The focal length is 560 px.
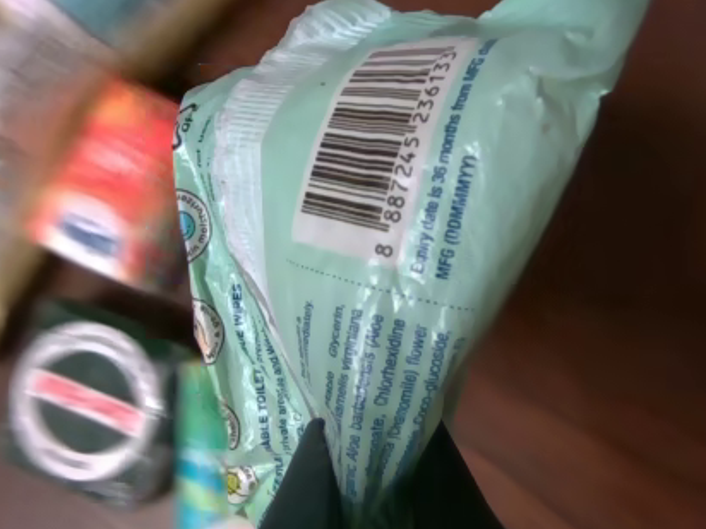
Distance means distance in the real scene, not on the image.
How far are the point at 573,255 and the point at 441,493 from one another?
0.157m

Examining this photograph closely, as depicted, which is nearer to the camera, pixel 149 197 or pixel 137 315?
pixel 149 197

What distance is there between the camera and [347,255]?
0.073 m

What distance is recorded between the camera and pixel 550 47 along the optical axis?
7.2 cm

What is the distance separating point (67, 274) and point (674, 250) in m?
0.241

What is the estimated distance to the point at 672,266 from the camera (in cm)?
19.5

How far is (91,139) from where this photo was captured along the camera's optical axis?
8.11 inches

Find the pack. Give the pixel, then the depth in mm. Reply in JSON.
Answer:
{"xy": [329, 298], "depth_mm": 74}

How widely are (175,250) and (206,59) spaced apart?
0.089 metres

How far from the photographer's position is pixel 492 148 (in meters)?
0.066

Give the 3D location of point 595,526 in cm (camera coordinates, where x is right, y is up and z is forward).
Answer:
(8.2, -8.9, 18.6)

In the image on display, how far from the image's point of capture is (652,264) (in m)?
0.196

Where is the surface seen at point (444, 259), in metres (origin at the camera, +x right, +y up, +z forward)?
(0.011, 0.001, 0.067)

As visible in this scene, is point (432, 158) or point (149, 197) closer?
point (432, 158)

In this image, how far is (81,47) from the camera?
0.193 meters

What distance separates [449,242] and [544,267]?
0.148 meters

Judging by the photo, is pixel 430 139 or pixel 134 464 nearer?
pixel 430 139

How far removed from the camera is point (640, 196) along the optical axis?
7.90 inches
